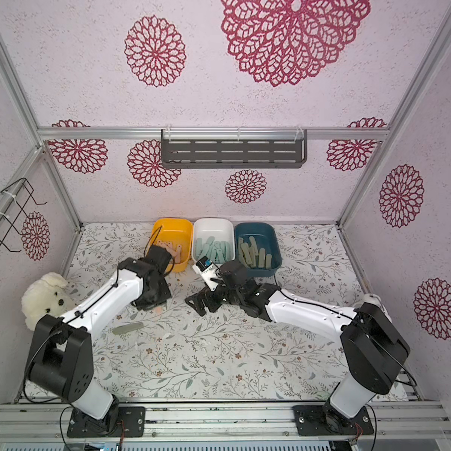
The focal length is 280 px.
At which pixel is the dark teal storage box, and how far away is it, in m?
(265, 234), 1.163 m
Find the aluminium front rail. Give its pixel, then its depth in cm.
(59, 419), 70.9 cm
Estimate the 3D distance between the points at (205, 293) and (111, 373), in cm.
38.8
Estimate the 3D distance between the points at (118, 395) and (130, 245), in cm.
57.1
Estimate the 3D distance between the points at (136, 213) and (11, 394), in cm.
77.2
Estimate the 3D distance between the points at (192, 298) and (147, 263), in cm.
16.2
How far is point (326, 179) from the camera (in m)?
1.117
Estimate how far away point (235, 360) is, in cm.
86.3
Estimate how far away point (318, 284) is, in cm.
104.4
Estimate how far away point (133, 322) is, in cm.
94.2
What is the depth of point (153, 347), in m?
0.890
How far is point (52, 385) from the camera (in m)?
0.447
